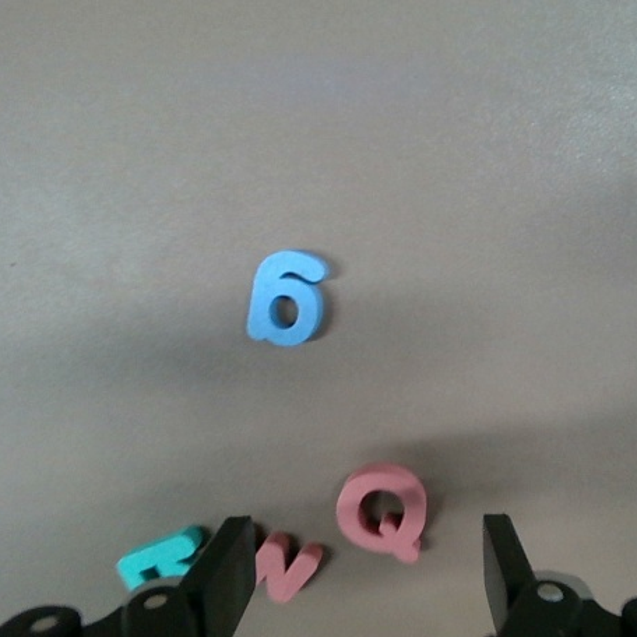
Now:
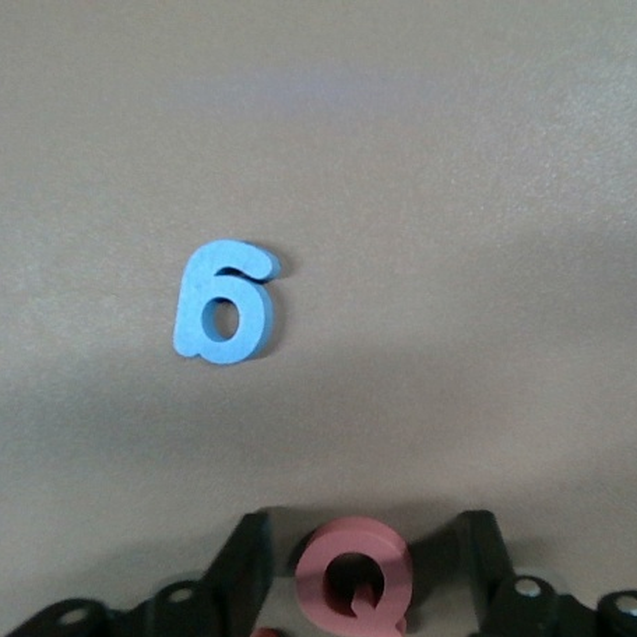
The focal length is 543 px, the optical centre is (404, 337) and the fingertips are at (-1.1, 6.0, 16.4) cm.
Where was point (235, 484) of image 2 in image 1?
[291, 435]
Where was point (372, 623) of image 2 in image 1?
[394, 542]
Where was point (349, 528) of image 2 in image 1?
[379, 471]
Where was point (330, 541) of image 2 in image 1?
[363, 481]
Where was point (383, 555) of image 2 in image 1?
[404, 492]
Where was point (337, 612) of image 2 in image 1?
[368, 532]
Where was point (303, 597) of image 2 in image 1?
[343, 521]
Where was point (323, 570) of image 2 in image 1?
[357, 503]
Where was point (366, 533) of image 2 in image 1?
[392, 476]
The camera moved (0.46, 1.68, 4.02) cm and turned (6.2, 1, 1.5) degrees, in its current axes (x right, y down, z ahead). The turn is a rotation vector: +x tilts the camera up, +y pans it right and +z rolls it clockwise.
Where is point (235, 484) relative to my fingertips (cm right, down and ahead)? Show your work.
Same point in image 1: (291, 435)
Lens distortion: small
With the camera's turn undone = (291, 435) rotated by (-6.2, -1, -1.5) degrees = (281, 501)
Disparity in x = 281 - 235 = 46 px
Pixels from centre = 281 - 404 = -123 px
Depth = (focal length · move right - pixels from centre · move ahead) / disparity = (543 · 0.46 - (-123) · 4.02) / 46 = (249.78 - (-494.46)) / 46 = 744.24 / 46 = 16.2 cm
Right of the camera = (x - centre x) · depth / focal length = (235 - 404) · 16.2 / 543 = -5.0 cm
Down from the camera = (y - centre y) · depth / focal length = (484 - 337) · 16.2 / 543 = 4.4 cm
Offset = (right, down, depth) - fingertips = (-5.0, 4.4, 16.2) - (-1.1, 6.0, 16.4) = (-3.9, -1.6, -0.2) cm
Would the fingertips close on that exact spot? maybe
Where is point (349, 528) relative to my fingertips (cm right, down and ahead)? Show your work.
Same point in image 1: (379, 471)
Lens distortion: small
With the camera's turn undone = (379, 471) rotated by (-6.2, -1, -1.5) degrees = (373, 536)
Disparity in x = 373 - 349 = 24 px
Pixels from centre = 373 - 404 = -31 px
Depth = (focal length · move right - pixels from centre · move ahead) / disparity = (543 · 0.46 - (-31) · 4.02) / 24 = (249.78 - (-124.62)) / 24 = 374.4 / 24 = 15.6 cm
Right of the camera = (x - centre x) · depth / focal length = (349 - 404) · 15.6 / 543 = -1.6 cm
Down from the camera = (y - centre y) · depth / focal length = (528 - 337) · 15.6 / 543 = 5.5 cm
Offset = (right, down, depth) - fingertips = (-1.6, 5.5, 15.6) - (-1.1, 6.0, 16.4) = (-0.5, -0.5, -0.8) cm
Would the fingertips close on that exact spot? yes
